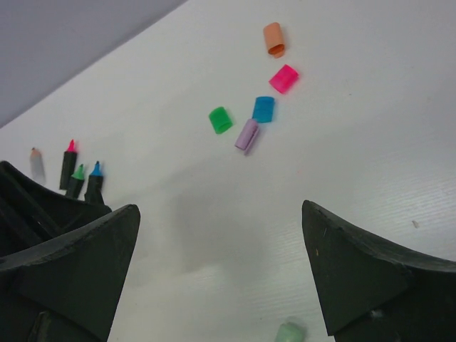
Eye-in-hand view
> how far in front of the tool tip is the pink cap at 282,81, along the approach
About 9.2 in
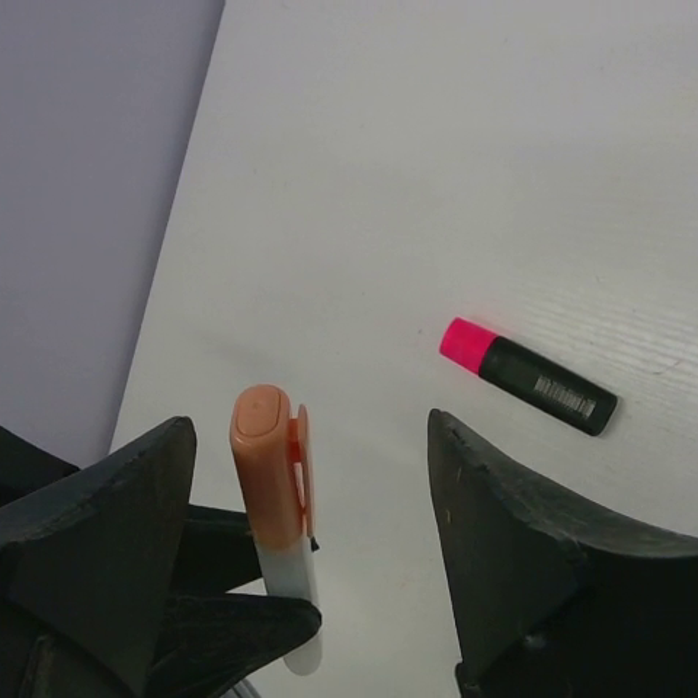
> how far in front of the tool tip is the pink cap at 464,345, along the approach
About 5.5 in
